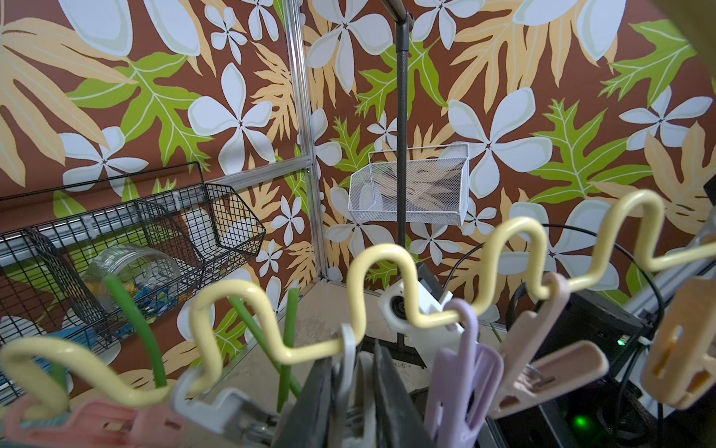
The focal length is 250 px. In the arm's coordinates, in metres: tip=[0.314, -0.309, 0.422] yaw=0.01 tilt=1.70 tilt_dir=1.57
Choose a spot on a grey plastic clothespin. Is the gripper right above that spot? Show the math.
Grey plastic clothespin: at (225, 422)
Going straight down, the gripper lands at: (355, 362)
Error right in the picture ≈ -0.047 m
Error up in the picture ≈ -0.012 m
Picture right, in the arm's axes = (cos(yaw), sin(yaw)) = (cos(0.01), sin(0.01)) = (1.000, 0.010)
Picture up, in the arm's axes = (-sin(yaw), cos(yaw)) = (-0.010, 1.000)
Move = error right × picture right + error up × picture up = -0.047 × (1.000, 0.010) + (-0.012) × (-0.010, 1.000) = (-0.047, -0.012) m
Goal = tip + move = (0.314, -0.309) + (-0.047, -0.012) = (0.267, -0.321) m
Distance to move = √((-0.047)² + (-0.012)²) = 0.049 m
Lined up (within 0.02 m)? 0.049 ≥ 0.02, so no
